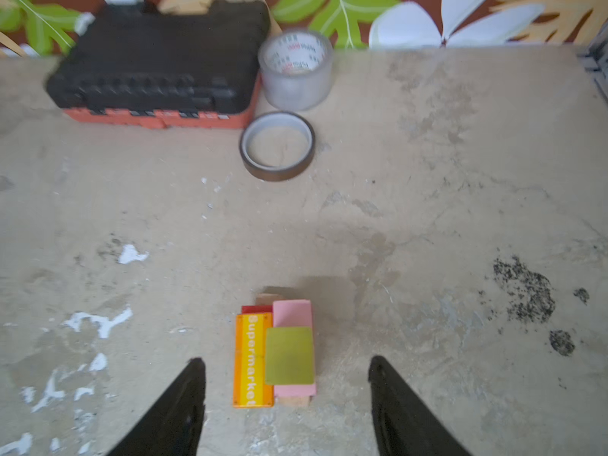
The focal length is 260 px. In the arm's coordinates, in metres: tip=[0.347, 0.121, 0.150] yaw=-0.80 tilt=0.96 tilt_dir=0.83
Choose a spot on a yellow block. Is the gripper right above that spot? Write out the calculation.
Yellow block: at (251, 391)
Going straight down, the gripper lands at: (292, 372)
Gap right in the picture ≈ -0.030 m
Gap up in the picture ≈ -0.011 m
Picture right, in the arm's axes = (cos(yaw), sin(yaw)) = (cos(-0.80), sin(-0.80)) = (0.697, -0.717)
Picture up, in the arm's axes = (-sin(yaw), cos(yaw)) = (0.717, 0.697)
Move = gap right × picture right + gap up × picture up = -0.030 × (0.697, -0.717) + (-0.011) × (0.717, 0.697) = (-0.029, 0.014) m
Goal = tip + move = (0.347, 0.121) + (-0.029, 0.014) = (0.318, 0.135) m
Length of the move = √((-0.029)² + 0.014²) = 0.032 m
Lined up (within 0.02 m)? 0.032 ≥ 0.02, so no
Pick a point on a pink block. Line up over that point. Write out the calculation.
Pink block: at (292, 312)
Going straight down, the gripper lands at: (292, 372)
Gap right in the picture ≈ -0.001 m
Gap up in the picture ≈ 0.037 m
Picture right, in the arm's axes = (cos(yaw), sin(yaw)) = (cos(-0.80), sin(-0.80)) = (0.697, -0.717)
Picture up, in the arm's axes = (-sin(yaw), cos(yaw)) = (0.717, 0.697)
Move = gap right × picture right + gap up × picture up = -0.001 × (0.697, -0.717) + 0.037 × (0.717, 0.697) = (0.026, 0.027) m
Goal = tip + move = (0.347, 0.121) + (0.026, 0.027) = (0.373, 0.148) m
Length of the move = √(0.026² + 0.027²) = 0.037 m
Lined up before moving (within 0.02 m)? 0.037 ≥ 0.02, so no
